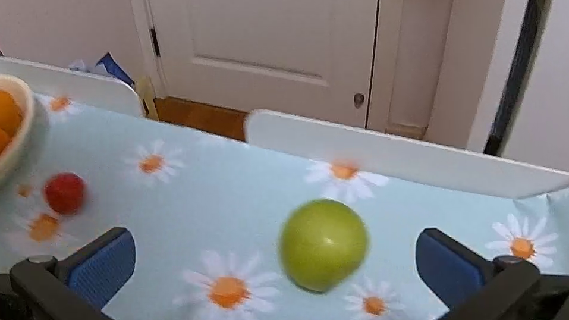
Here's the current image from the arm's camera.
How wide should I open the fingers to get around the green apple at 325,240? Use a full sentence.

The green apple at 325,240 measures 5.5 cm across.

I'm wondering how far the red fruit at 64,192 is from the green apple at 325,240. Use a full sentence.

A straight line from the green apple at 325,240 to the red fruit at 64,192 would be 19.8 cm long.

Is the green apple at 325,240 nearer the camera than the red fruit at 64,192, or is it the reverse? Use a full sentence.

Out of the green apple at 325,240 and the red fruit at 64,192, closest to the camera is the green apple.

